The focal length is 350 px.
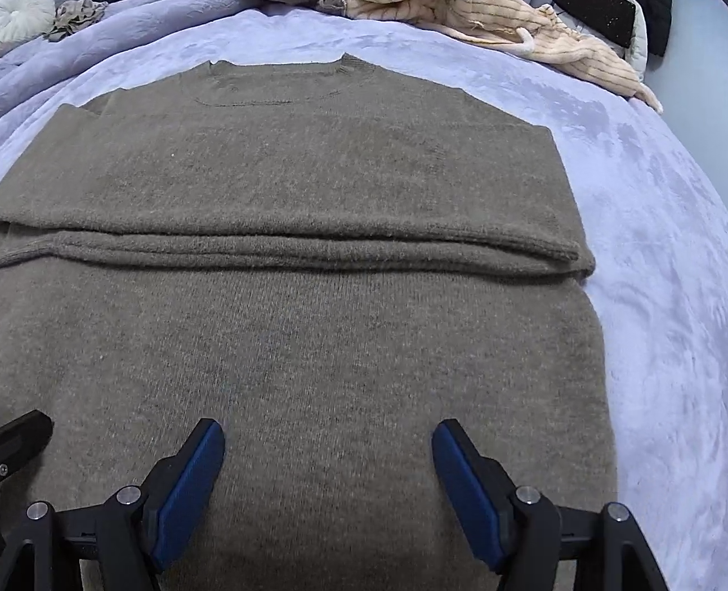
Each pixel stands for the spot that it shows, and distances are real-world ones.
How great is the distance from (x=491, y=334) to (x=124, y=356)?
0.15m

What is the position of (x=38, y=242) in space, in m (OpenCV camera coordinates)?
(-0.190, -0.040, 0.136)

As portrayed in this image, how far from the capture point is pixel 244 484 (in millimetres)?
94

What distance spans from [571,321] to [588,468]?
6.8 centimetres

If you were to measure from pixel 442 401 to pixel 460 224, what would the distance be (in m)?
0.08

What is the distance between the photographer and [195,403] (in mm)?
107

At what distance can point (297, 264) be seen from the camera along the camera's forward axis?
140mm

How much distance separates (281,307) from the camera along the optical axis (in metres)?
0.13

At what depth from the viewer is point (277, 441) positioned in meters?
0.10

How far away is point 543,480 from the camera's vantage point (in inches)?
4.10

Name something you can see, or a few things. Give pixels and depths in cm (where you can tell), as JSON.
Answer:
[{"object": "round white cushion", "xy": [9, 17]}, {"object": "olive-brown knitted sweater", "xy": [279, 335], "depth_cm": 12.5}, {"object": "band", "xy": [291, 250]}, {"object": "lilac bed cover", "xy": [674, 289]}]

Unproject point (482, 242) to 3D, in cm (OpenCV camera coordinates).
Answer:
(5.4, -2.5, 15.0)

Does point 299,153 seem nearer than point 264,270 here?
No

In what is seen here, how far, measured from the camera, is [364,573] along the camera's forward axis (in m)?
0.08

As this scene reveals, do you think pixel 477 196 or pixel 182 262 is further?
pixel 477 196

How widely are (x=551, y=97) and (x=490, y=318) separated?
34.9 cm

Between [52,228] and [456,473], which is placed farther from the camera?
[52,228]

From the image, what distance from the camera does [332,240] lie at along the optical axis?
0.14 metres
